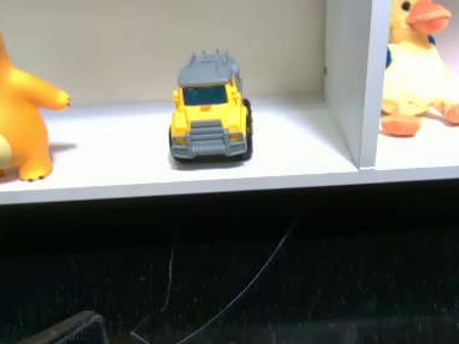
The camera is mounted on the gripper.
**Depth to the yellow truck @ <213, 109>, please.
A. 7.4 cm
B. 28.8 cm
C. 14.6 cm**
B

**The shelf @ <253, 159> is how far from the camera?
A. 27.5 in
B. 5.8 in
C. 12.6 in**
C

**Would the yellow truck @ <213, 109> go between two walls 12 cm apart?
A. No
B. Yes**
B

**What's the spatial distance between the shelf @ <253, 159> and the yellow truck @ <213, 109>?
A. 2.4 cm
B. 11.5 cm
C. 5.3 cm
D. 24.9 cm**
C

